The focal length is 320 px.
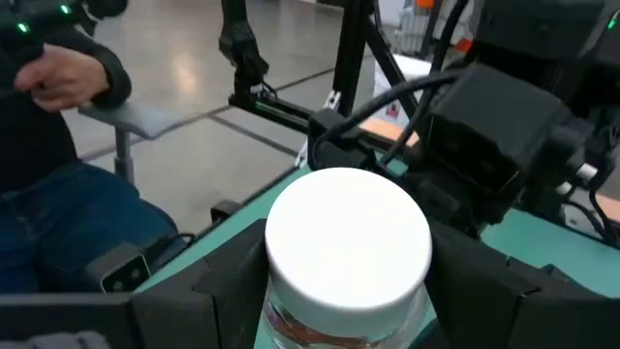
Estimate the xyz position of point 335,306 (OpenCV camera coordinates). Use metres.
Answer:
(0.006, 0.030, 0.073)

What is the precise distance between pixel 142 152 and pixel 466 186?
2168 millimetres

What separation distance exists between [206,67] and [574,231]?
3503mm

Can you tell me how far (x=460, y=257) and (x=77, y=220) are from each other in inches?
28.78

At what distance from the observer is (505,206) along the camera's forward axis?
0.541ft

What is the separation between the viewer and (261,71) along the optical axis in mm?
674

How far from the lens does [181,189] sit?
173.5 centimetres

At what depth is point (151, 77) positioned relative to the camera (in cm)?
300.0

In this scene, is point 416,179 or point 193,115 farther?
point 193,115

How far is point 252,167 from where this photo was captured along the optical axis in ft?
6.456

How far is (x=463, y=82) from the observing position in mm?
144

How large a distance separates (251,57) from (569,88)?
1.870 feet

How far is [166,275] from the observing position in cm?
33.0

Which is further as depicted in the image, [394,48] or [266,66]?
[394,48]

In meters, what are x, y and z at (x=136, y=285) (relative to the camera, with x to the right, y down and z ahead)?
(-0.175, 0.109, 0.310)

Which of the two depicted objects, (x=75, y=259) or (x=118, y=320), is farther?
(x=75, y=259)

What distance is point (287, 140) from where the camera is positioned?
230.5cm

